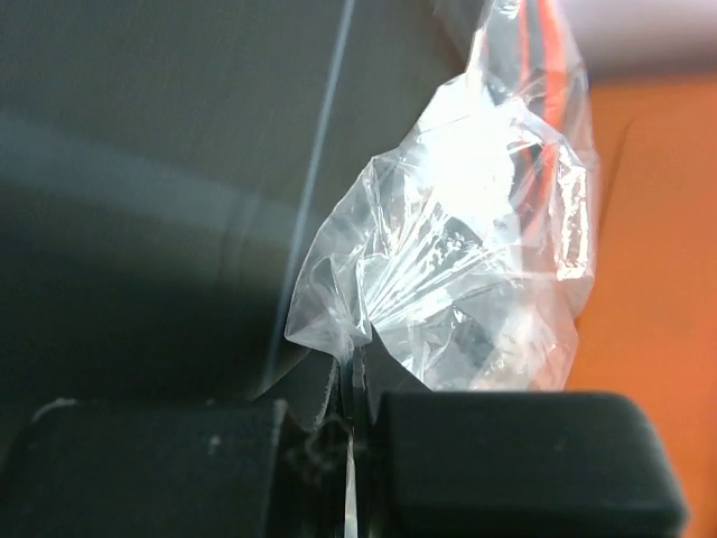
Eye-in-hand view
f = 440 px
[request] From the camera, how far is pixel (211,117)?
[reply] 3.9 inches
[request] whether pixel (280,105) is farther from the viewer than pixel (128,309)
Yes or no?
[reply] yes
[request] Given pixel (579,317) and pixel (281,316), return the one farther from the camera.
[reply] pixel (579,317)
